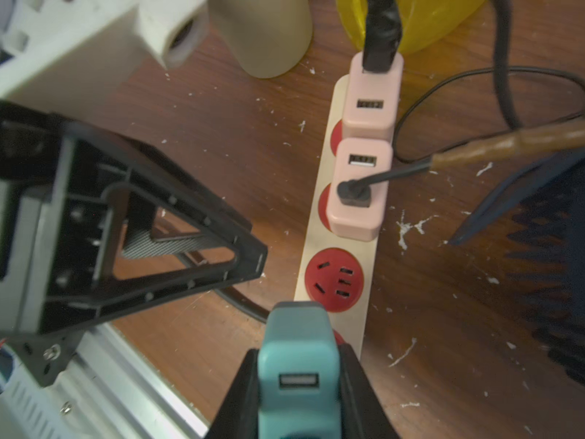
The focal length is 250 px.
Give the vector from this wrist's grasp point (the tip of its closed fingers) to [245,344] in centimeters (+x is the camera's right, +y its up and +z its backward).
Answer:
(-3.8, -4.3, -10.2)

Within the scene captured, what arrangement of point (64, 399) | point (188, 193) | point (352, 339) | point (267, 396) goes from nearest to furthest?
point (267, 396) → point (188, 193) → point (352, 339) → point (64, 399)

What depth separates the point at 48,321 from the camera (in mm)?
82

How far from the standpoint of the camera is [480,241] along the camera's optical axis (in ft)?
0.527

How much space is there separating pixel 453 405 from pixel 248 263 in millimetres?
151

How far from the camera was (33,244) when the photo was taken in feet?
0.251

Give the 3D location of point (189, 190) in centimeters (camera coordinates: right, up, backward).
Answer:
(-4.3, 1.1, -10.2)

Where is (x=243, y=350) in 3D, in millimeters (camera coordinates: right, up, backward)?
(-39, -98, -196)

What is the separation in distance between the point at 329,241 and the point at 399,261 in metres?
0.061

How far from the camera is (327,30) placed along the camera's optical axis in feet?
0.728

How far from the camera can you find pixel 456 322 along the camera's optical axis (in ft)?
0.515

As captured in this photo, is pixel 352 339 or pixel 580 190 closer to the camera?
pixel 580 190

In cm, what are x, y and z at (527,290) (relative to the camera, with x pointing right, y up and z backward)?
(14.3, -4.0, -14.9)

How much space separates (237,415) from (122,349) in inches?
9.14

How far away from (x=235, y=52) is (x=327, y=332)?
0.720ft

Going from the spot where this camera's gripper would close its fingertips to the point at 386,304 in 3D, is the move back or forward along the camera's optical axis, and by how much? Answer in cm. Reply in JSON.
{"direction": "forward", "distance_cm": 7.6}

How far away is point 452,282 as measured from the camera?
6.35 inches

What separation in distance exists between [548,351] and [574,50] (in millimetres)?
182

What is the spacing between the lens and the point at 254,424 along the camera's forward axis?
7.4cm

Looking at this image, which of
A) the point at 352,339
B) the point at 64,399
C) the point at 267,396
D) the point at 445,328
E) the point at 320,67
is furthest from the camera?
the point at 64,399

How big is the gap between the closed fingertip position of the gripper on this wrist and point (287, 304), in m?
0.020

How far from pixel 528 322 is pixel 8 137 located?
0.815 feet

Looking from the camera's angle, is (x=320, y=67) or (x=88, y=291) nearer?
(x=88, y=291)

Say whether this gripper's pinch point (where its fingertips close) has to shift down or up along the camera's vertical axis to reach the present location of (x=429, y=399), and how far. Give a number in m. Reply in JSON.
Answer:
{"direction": "down", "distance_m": 0.055}

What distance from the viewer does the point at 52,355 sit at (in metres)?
0.253

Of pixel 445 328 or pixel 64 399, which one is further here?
pixel 64 399

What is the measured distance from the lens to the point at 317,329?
8.1 cm
